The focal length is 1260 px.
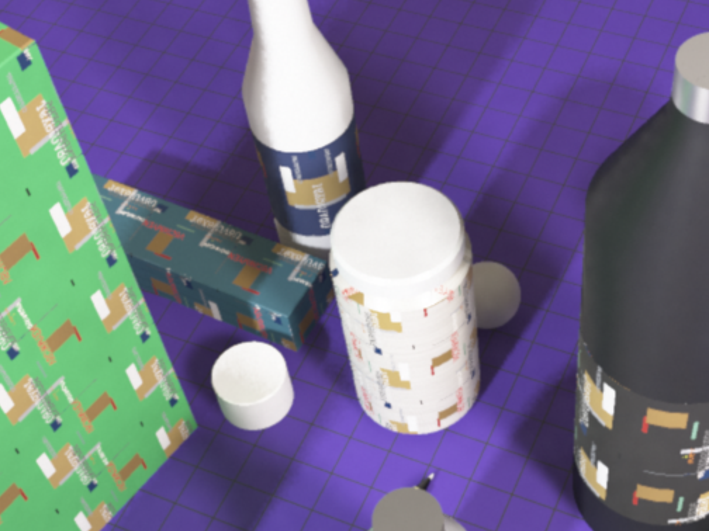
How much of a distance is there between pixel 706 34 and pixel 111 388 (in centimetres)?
35.4

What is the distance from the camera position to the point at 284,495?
2.299 feet

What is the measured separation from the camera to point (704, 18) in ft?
2.948

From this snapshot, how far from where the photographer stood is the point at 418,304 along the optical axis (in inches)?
24.22

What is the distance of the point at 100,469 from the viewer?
0.674 metres

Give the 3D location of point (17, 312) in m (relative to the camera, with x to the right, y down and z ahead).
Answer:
(-0.150, 0.021, 0.565)

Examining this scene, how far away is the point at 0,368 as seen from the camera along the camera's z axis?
573 mm

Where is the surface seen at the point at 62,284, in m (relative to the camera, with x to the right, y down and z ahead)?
(-0.134, 0.009, 0.581)

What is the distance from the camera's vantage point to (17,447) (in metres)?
0.608

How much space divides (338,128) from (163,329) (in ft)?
0.585

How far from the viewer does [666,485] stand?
58.8 centimetres

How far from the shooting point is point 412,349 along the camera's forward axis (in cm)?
64.1
